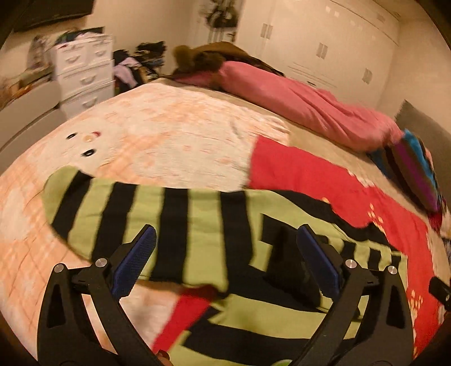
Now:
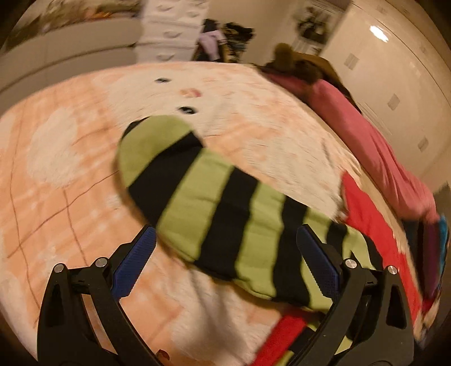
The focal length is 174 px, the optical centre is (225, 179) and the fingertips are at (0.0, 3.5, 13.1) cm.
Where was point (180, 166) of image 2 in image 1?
[78, 198]
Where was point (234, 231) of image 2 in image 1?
[116, 231]
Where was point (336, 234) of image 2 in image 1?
[235, 203]
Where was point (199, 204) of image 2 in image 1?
[89, 220]
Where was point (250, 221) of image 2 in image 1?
[130, 220]
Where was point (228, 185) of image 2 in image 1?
[110, 198]
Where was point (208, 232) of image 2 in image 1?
[97, 237]
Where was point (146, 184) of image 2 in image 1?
[59, 218]
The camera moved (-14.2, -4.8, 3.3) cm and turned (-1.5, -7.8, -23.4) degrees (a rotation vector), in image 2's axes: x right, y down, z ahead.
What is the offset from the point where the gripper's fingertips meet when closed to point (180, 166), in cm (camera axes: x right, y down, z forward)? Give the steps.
Same point in image 1: (78, 198)
Lens distortion: too large to triangulate
Depth by eye ≈ 18.8 cm
Right of the camera ≈ -5.0 cm
Down from the camera ≈ -1.5 cm
Offset = (right, down, depth) - fingertips = (-5.0, -1.5, 18.8) - (0.0, 3.5, 13.1) = (-5.0, -5.0, 5.7) cm
Would closing now pinch that exact spot? no
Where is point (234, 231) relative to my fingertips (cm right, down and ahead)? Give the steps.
Same point in image 1: (116, 231)
Lens distortion: too large to triangulate
Depth by eye ≈ 17.7 cm
Right of the camera ≈ 0.9 cm
Down from the camera ≈ 5.5 cm
Offset = (right, down, depth) - fingertips = (0.9, 5.5, 17.7) - (0.0, 3.5, 13.1) = (0.9, 2.0, 4.6) cm
Would closing now pinch that exact spot? no
